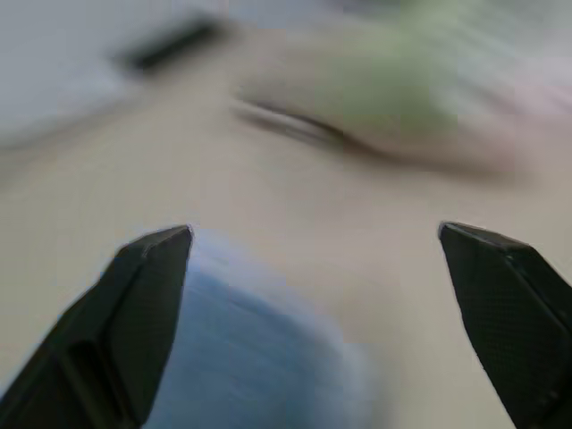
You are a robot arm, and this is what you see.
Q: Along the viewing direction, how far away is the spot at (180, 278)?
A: It's 9.1 cm away.
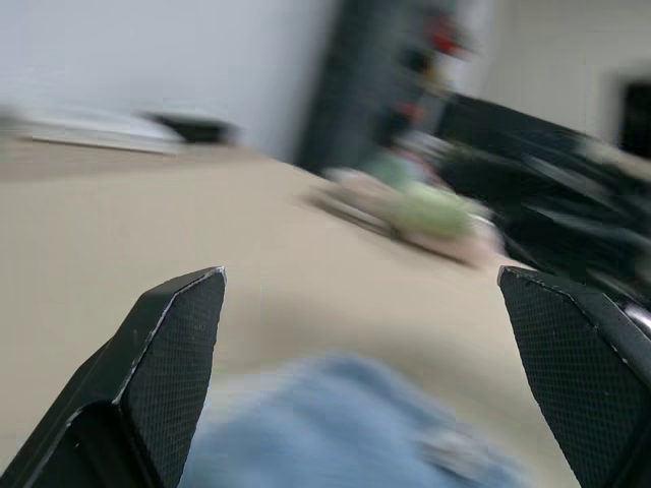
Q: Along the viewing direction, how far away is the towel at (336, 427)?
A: It's 19.2 cm away.
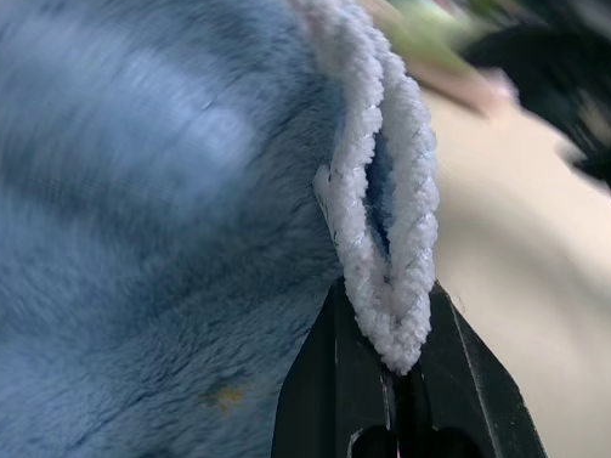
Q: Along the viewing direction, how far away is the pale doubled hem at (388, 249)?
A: It's 6.9 cm away.
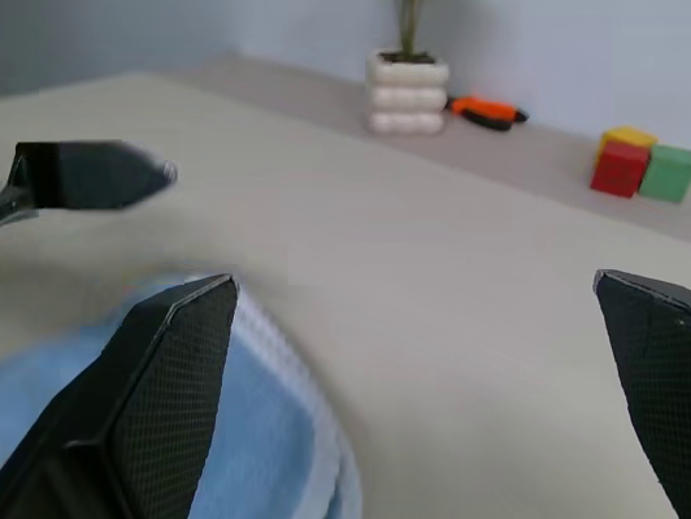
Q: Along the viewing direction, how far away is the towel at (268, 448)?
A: It's 21.5 cm away.
